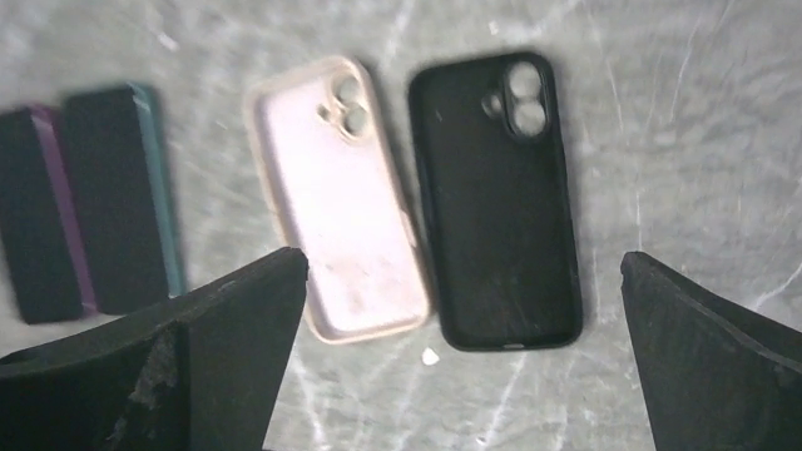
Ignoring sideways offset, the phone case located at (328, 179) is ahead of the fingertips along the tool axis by 12.2 centimeters.
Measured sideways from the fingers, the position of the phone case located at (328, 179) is 8.1 centimeters to the left.
